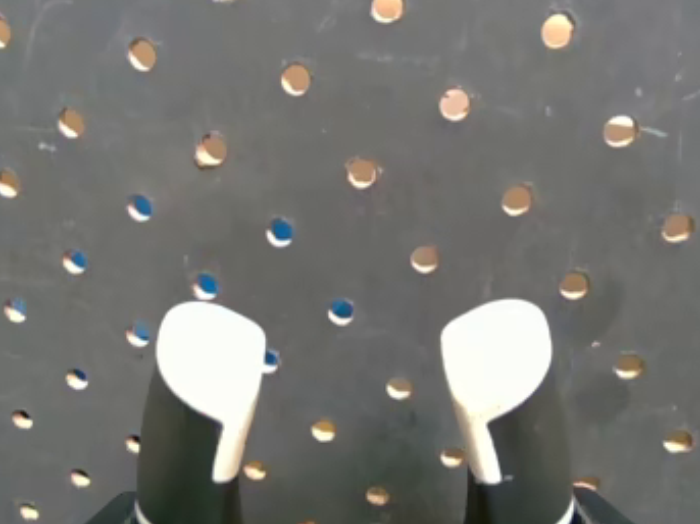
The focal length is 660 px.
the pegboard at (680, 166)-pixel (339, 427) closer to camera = pegboard at (680, 166)
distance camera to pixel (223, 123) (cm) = 11.2
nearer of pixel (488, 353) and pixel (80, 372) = pixel (488, 353)
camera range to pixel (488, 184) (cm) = 11.0
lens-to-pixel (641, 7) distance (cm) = 9.9
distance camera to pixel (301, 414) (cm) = 13.0
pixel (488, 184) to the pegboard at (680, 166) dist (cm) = 3.0
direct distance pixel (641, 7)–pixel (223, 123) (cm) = 6.7
